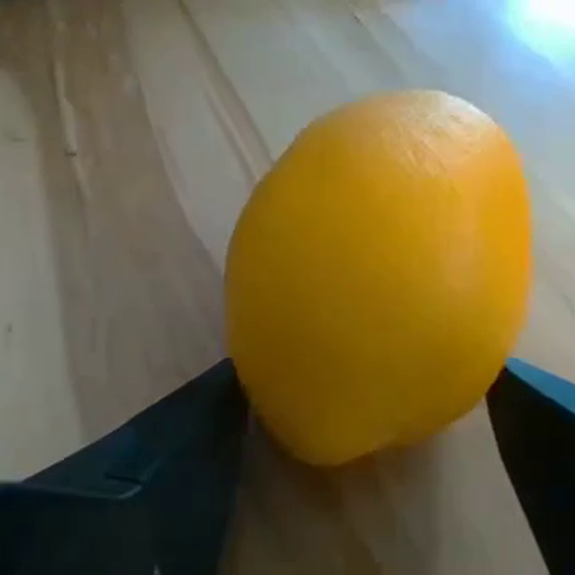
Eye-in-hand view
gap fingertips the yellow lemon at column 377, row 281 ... 4.1 cm
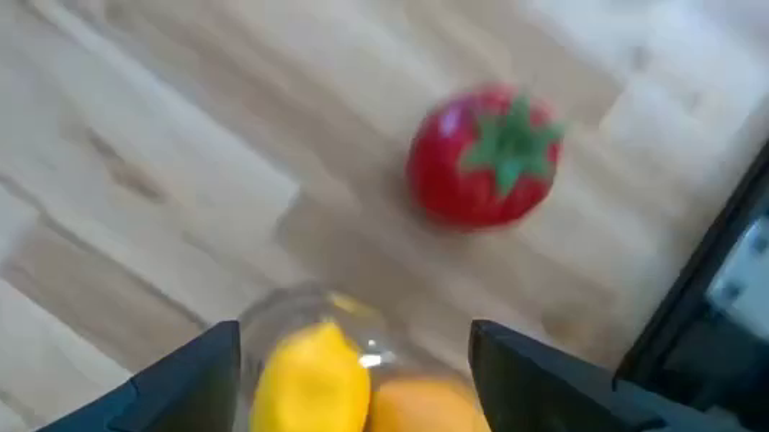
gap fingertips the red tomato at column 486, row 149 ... 12.9 cm
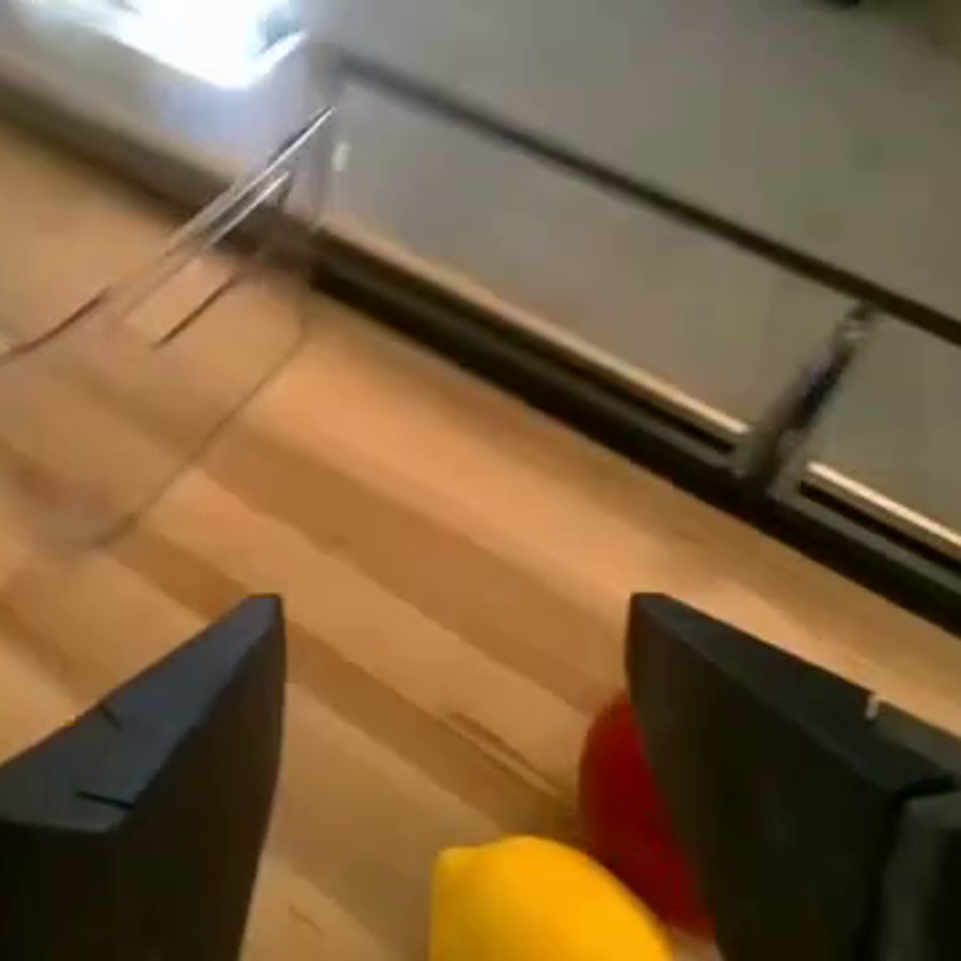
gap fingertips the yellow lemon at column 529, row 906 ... 12.7 cm
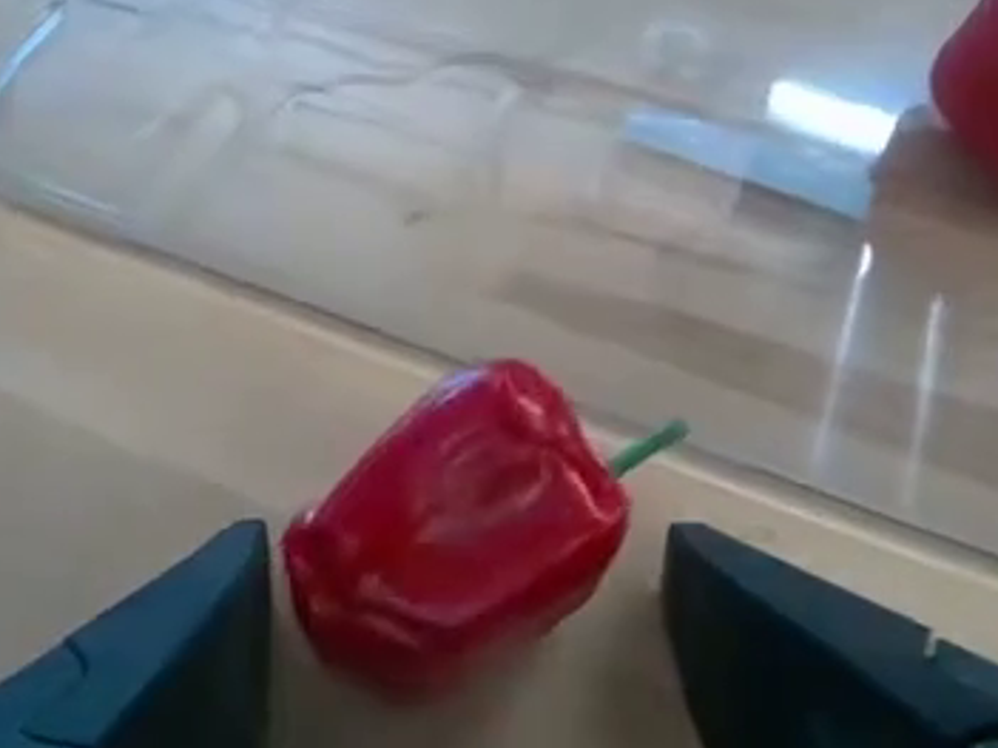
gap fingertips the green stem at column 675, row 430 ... 3.5 cm
